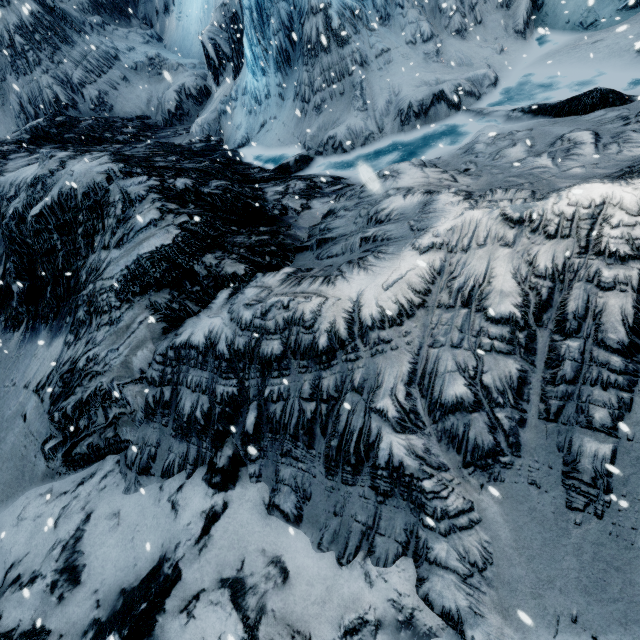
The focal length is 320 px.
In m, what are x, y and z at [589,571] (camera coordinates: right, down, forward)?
(2.01, 1.88, 2.39)

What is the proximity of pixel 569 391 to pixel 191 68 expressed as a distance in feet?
76.8

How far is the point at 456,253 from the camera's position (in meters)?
3.44

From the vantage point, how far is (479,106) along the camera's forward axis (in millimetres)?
7773

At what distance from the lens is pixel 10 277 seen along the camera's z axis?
22.3 feet

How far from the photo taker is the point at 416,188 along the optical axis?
4.92 metres

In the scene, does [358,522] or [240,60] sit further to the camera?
[240,60]

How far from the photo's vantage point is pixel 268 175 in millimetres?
7902

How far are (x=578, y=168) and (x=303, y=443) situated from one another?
4.90 m

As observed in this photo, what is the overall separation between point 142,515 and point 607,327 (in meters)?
5.41

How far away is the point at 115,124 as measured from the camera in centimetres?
1503

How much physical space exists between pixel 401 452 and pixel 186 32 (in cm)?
2649

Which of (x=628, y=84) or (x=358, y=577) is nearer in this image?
(x=358, y=577)

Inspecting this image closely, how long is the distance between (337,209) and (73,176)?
17.5ft

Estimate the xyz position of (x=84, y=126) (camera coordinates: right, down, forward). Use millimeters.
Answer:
(-10125, -8319, 13758)

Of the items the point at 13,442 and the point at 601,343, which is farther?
the point at 13,442

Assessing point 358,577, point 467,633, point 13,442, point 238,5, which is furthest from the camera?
point 238,5

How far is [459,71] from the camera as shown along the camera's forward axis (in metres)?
8.43

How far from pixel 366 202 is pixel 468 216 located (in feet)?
6.85

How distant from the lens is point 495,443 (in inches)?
111

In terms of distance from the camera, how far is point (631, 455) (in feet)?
8.02

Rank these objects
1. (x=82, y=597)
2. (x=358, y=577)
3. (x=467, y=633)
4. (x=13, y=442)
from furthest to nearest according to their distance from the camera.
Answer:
(x=13, y=442) → (x=82, y=597) → (x=358, y=577) → (x=467, y=633)

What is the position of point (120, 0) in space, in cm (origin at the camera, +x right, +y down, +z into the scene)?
(-1419, -2273, 2277)
